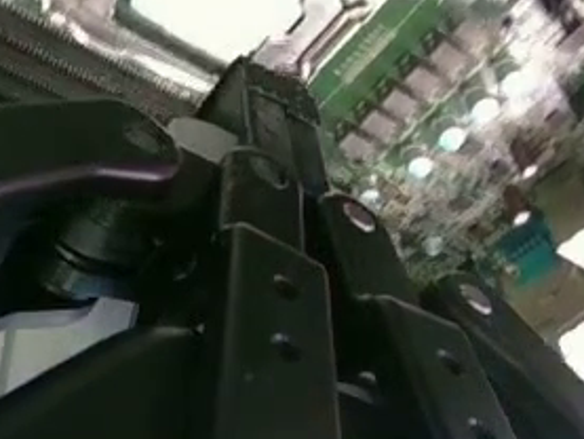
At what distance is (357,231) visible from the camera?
0.13 m

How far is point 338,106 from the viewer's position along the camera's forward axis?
27.0cm

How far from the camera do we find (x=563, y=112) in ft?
0.92

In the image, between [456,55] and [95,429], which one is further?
[456,55]

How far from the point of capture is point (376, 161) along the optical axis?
11.33 inches

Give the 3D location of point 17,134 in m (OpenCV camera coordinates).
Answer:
(-0.033, -0.010, 0.098)

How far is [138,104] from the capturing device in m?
0.26

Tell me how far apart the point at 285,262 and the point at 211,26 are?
14.9cm

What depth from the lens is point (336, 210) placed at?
0.13 metres

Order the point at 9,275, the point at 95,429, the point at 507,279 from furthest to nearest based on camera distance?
the point at 507,279 → the point at 9,275 → the point at 95,429

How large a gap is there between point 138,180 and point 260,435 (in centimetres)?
4.3

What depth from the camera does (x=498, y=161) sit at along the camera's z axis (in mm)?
293

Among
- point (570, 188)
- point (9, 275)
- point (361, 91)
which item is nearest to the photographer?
point (9, 275)

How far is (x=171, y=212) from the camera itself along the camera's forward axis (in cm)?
11.2

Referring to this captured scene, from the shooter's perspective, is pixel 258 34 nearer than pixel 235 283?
No

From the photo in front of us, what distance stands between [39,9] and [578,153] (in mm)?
183

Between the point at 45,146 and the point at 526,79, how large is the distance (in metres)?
0.20

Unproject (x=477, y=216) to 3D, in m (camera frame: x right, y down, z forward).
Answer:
(0.067, -0.002, 0.312)

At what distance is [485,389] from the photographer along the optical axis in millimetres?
97

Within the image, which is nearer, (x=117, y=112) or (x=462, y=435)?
(x=462, y=435)

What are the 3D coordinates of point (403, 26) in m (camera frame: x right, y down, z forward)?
(0.033, -0.058, 0.250)

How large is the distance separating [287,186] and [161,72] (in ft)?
0.46

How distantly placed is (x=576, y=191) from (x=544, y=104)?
3.2cm
